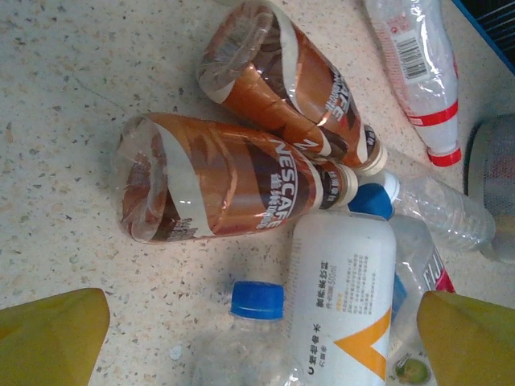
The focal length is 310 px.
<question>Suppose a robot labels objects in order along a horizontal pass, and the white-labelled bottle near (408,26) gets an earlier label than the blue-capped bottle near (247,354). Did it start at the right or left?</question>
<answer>Right.</answer>
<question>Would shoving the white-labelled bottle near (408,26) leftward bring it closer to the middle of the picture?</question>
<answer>Yes.</answer>
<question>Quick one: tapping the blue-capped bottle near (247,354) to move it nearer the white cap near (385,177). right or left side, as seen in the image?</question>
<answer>Left.</answer>
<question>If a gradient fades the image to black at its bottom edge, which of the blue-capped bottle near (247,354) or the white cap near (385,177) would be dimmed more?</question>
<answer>The blue-capped bottle.</answer>
